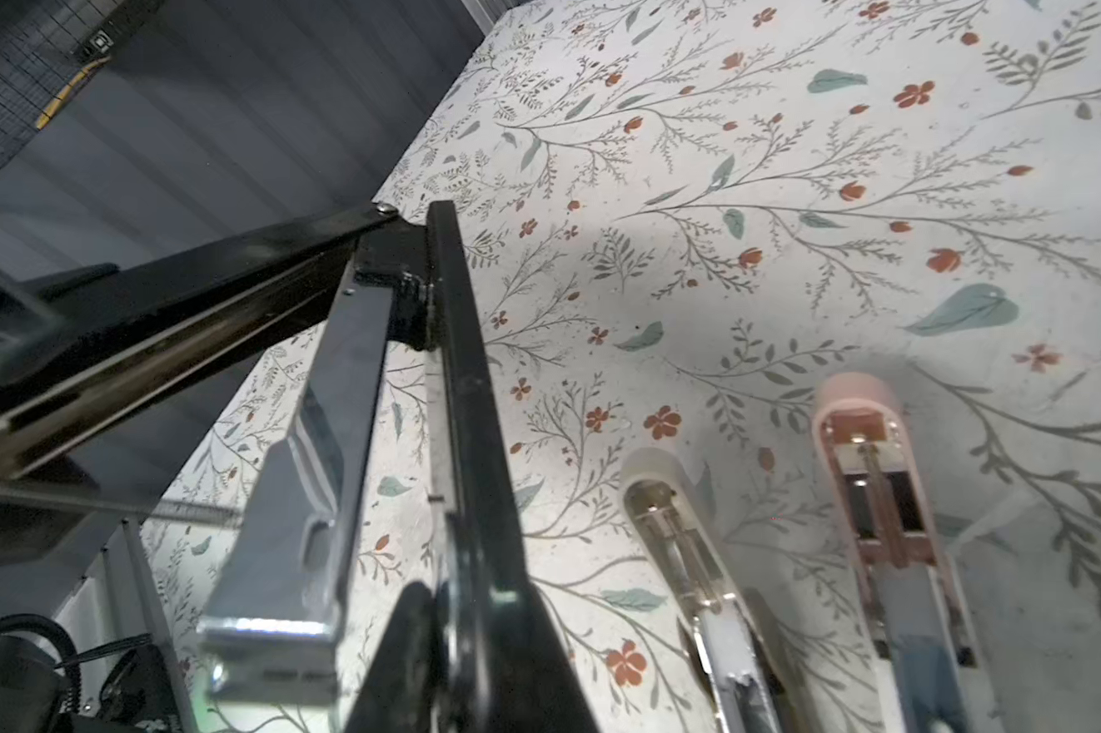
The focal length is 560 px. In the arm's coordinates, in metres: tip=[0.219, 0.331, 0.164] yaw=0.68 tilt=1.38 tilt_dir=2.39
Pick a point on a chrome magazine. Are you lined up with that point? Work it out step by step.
Chrome magazine: at (308, 465)
Where the gripper would land, going straight down: (466, 613)
Gap right in the image ≈ -0.005 m
Gap up in the image ≈ 0.011 m
Image right, in the arm's axes = (cos(yaw), sin(yaw)) = (cos(0.68), sin(0.68)) = (0.778, 0.629)
Image up, in the arm's axes = (-sin(yaw), cos(yaw)) = (-0.629, 0.778)
Move = gap right × image right + gap up × image up = -0.005 × (0.778, 0.629) + 0.011 × (-0.629, 0.778) = (-0.011, 0.005) m
Goal = tip + move = (0.219, 0.331) + (-0.011, 0.005) = (0.208, 0.336) m
Distance to move = √((-0.011)² + 0.005²) = 0.012 m
Lined up (within 0.02 m)? 0.012 < 0.02, so yes
